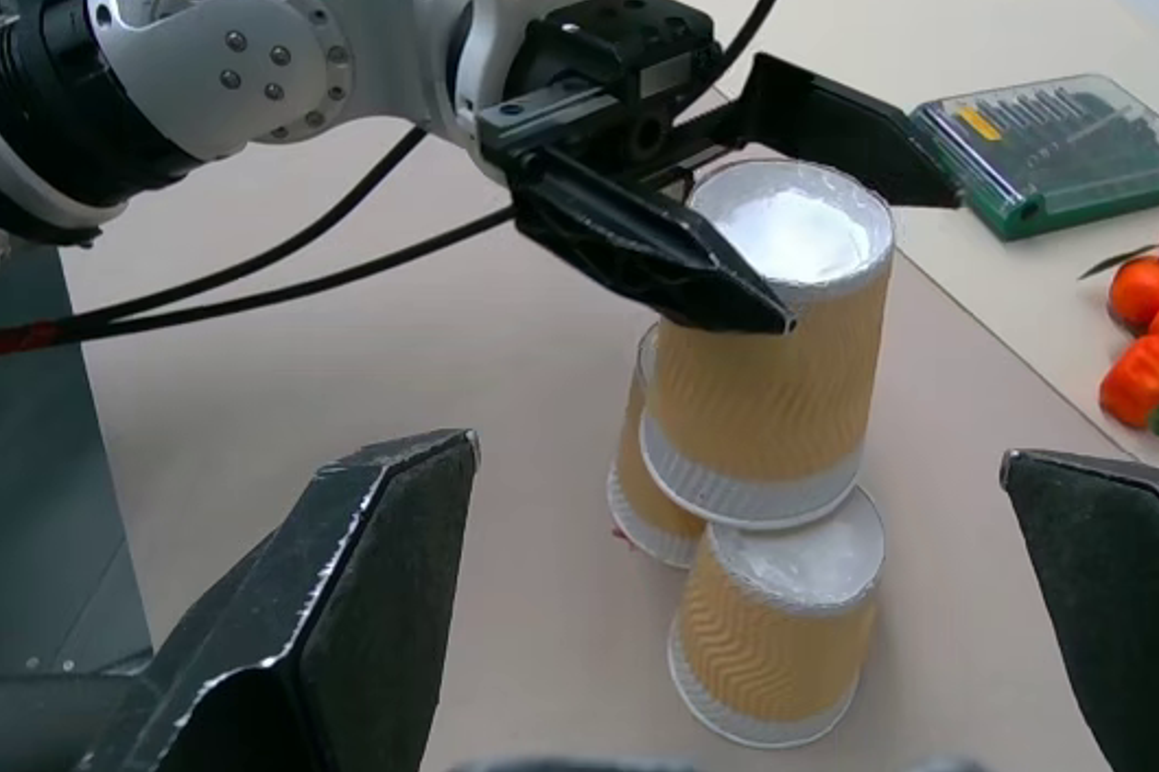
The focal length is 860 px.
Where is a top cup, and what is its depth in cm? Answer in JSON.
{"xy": [753, 427], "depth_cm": 24.1}
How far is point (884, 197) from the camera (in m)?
0.260
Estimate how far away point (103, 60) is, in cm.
24.4
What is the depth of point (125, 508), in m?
0.349
